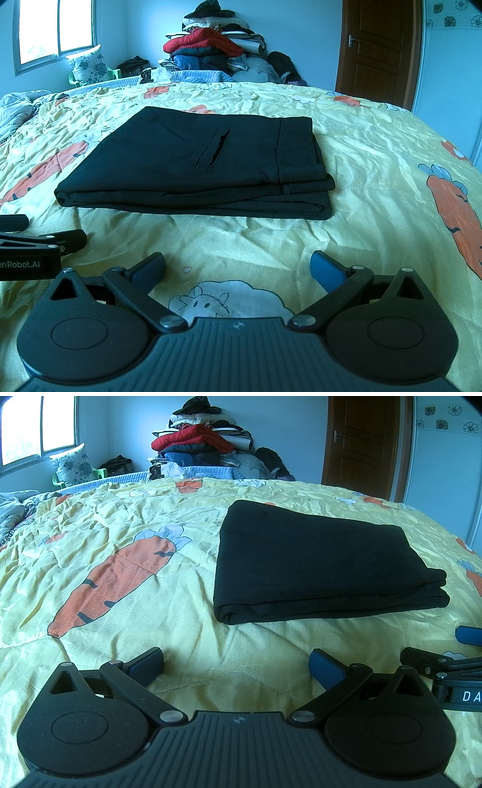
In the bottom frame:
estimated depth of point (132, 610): 182 mm
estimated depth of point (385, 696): 59 mm
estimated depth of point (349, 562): 215 mm
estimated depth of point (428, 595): 187 mm
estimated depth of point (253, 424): 1853 mm
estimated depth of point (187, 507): 407 mm
